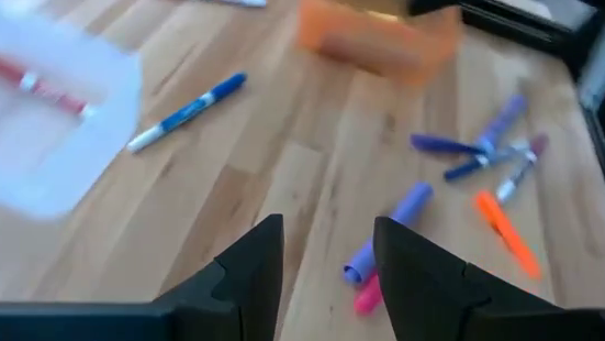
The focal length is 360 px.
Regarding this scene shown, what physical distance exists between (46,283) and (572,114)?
60.4 centimetres

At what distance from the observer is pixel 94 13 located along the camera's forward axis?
0.381m

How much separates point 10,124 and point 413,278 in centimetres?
33.8

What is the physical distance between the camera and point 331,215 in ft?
1.002

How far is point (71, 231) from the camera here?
25.1 cm

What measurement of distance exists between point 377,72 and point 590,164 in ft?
0.916

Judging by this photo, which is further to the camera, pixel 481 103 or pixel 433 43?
pixel 481 103

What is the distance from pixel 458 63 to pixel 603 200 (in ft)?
0.777

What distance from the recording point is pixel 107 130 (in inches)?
10.13

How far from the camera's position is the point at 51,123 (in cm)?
29.3

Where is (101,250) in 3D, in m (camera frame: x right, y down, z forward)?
(-0.141, 0.056, 0.248)

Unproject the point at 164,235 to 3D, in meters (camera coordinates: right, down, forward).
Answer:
(-0.103, 0.049, 0.264)

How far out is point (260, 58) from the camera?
1.310ft

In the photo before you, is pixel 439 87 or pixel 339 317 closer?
pixel 339 317

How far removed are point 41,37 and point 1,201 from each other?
0.130 metres

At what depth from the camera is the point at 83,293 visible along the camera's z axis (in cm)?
23.1

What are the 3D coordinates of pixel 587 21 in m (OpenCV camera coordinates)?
(0.419, -0.219, 0.517)

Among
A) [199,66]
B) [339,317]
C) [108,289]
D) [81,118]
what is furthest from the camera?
[199,66]

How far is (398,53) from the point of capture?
1.340 feet

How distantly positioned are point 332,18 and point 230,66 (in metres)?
0.124

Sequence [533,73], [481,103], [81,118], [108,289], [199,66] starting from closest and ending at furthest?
[108,289] < [81,118] < [199,66] < [481,103] < [533,73]

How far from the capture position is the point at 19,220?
9.72 inches

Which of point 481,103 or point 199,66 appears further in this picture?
point 481,103
